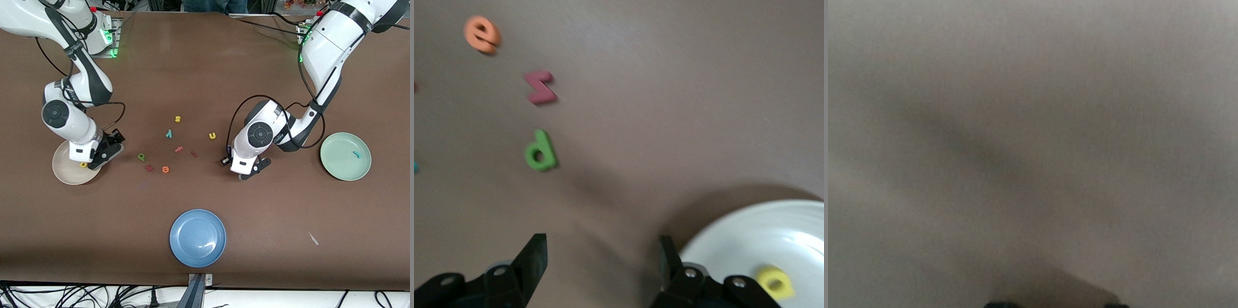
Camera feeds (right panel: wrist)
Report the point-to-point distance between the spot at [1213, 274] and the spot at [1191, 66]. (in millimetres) 58 millimetres
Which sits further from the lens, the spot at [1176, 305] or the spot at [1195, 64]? The spot at [1176, 305]
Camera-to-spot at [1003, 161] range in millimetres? 146 millimetres
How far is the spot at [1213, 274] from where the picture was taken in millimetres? 153 millimetres
